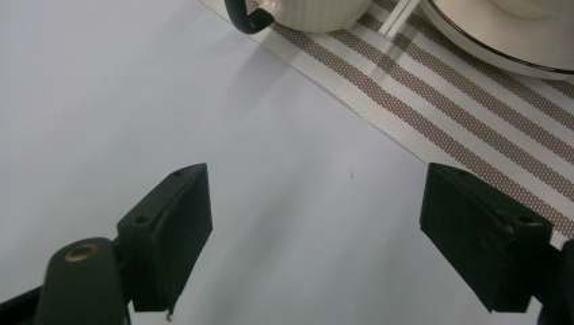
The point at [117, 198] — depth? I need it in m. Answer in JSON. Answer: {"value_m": 0.160}
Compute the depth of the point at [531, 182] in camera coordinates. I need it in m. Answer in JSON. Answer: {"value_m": 0.176}
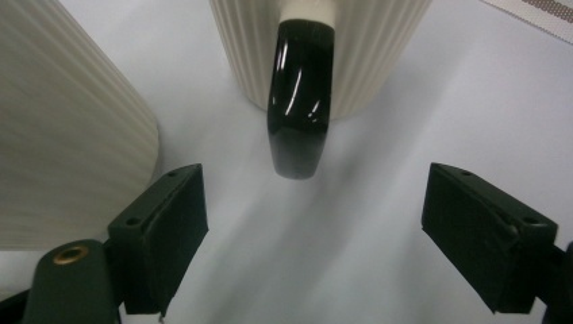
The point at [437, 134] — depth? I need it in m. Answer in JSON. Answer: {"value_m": 0.149}
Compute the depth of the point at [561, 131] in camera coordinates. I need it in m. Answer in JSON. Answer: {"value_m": 0.150}
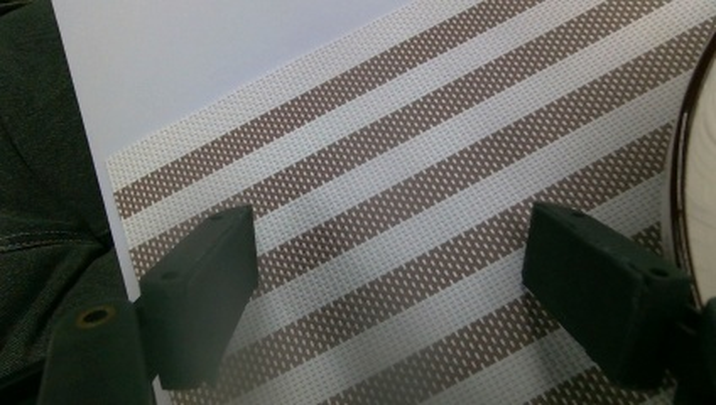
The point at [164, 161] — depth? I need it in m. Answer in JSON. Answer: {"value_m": 0.130}
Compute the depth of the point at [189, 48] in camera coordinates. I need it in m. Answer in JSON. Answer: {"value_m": 0.143}
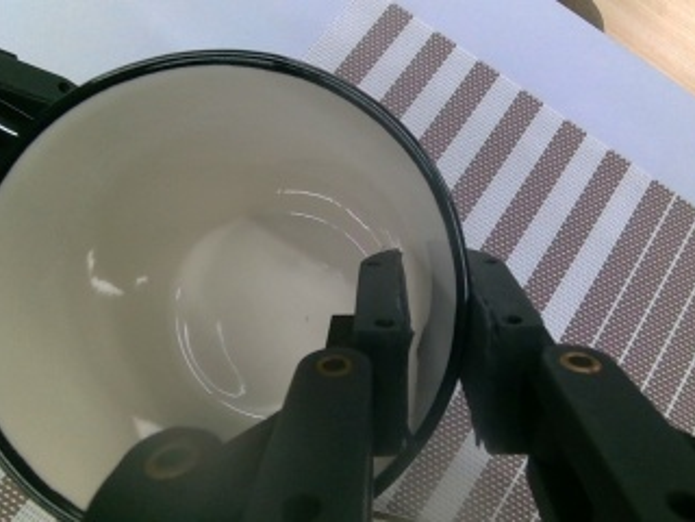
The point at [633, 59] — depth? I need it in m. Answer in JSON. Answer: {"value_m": 0.200}
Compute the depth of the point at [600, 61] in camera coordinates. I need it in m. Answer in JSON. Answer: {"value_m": 0.199}
